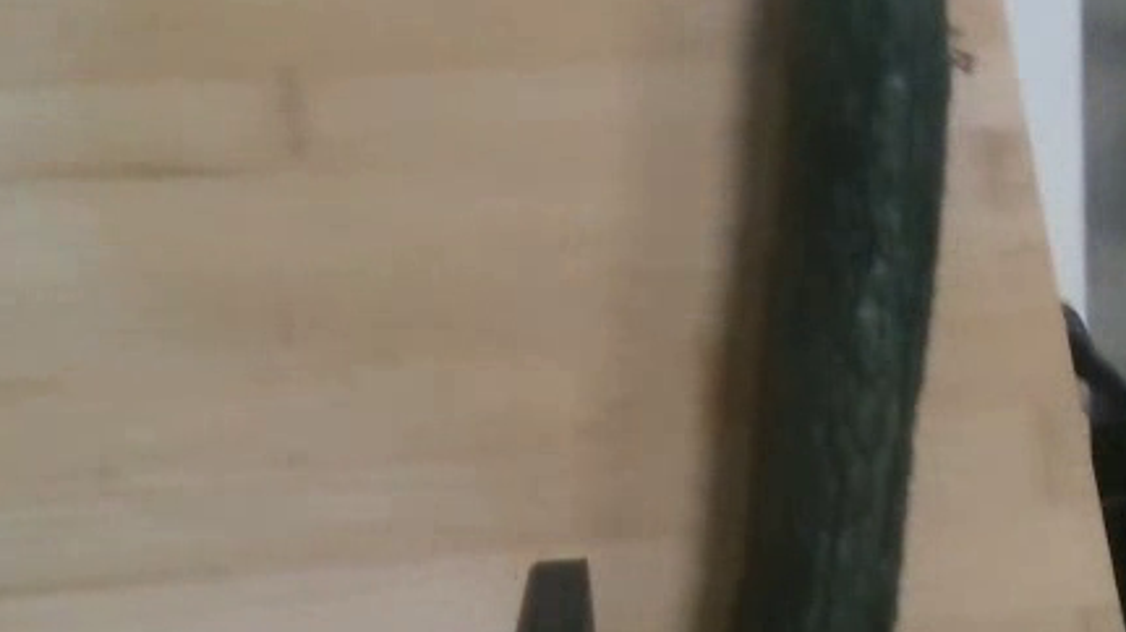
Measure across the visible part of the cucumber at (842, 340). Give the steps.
Physical span ≈ 3.5 cm
Edges: (766, 332), (924, 349)
Span in pixels = √((924 - 766)² + (349 - 332)²) = 159 px
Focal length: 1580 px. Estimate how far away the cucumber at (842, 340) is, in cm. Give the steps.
Distance from the camera = focal length × physical span / span in pixels = 1580 × 3.5 / 159 = 34.8 cm
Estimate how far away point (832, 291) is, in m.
0.341
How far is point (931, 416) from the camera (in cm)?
36.7
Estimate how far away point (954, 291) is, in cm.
37.7
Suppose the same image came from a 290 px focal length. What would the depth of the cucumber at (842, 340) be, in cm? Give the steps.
Distance from the camera = focal length × physical span / span in pixels = 290 × 3.5 / 159 = 6.4 cm
